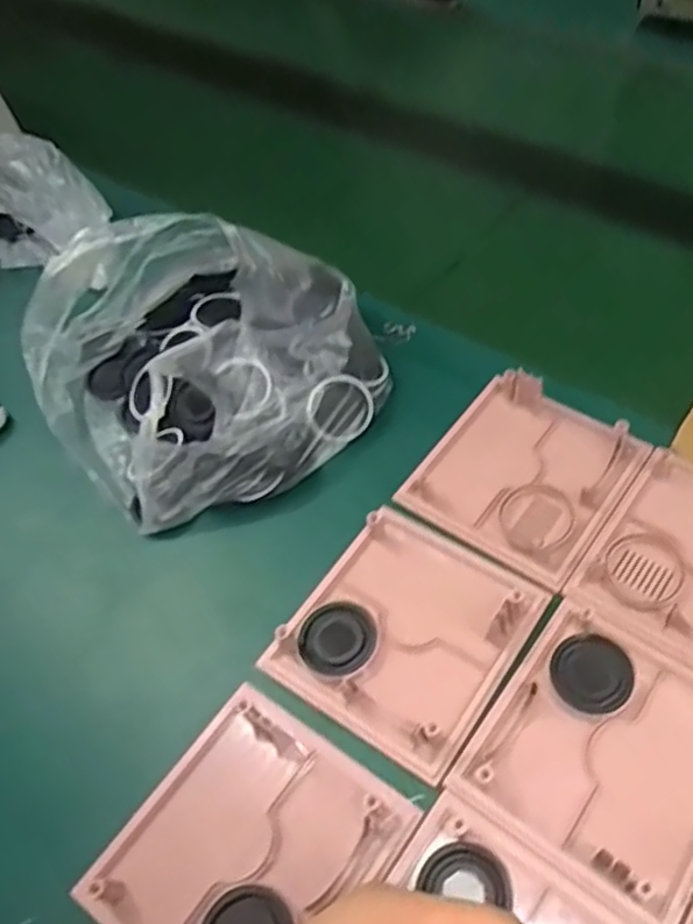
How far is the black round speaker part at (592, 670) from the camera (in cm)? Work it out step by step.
Edge pixels: (549, 674), (635, 674)
Physical size ≈ 4.1 cm
Size in the image = 635 − 549 = 86 px
Focal length ≈ 750 px
Depth = focal length × physical size / size in the image = 750 × 4.1 / 86 = 35.8 cm
